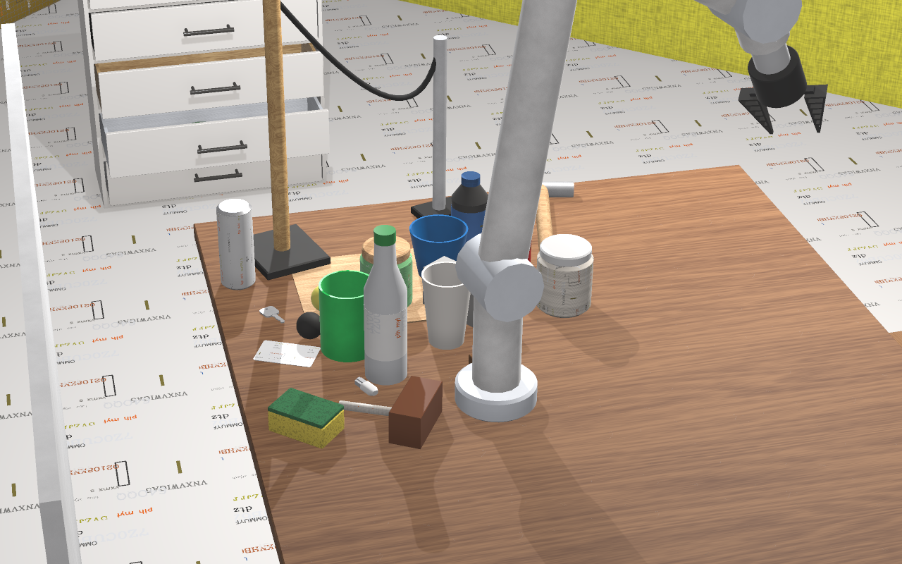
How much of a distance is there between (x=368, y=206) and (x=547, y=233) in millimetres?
324

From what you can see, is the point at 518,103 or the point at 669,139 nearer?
the point at 518,103

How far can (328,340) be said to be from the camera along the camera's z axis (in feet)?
8.06

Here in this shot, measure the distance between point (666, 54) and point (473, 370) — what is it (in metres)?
3.30

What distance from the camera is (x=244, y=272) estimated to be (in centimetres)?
261.8

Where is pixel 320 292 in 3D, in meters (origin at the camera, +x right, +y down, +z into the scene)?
(-0.183, 0.014, 2.430)

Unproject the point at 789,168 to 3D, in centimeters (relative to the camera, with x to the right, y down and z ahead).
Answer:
(94.4, -31.5, 480.2)

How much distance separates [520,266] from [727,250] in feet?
2.09

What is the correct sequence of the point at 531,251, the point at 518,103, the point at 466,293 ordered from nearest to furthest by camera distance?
the point at 518,103, the point at 466,293, the point at 531,251

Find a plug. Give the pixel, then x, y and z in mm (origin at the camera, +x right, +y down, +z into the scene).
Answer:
(366, 386), at (-117, 145, 2388)

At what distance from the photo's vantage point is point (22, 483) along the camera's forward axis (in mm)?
3518

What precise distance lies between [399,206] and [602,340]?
0.52 m

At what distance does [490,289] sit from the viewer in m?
2.23

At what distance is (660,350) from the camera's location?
2498 millimetres

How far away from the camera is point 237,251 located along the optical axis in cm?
259.6

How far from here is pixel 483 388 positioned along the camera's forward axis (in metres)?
2.34

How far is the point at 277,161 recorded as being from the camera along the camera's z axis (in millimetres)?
2626

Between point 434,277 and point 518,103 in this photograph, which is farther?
point 434,277

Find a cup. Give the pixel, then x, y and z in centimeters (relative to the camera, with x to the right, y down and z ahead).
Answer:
(445, 305), at (-0.9, 3.4, 244.7)
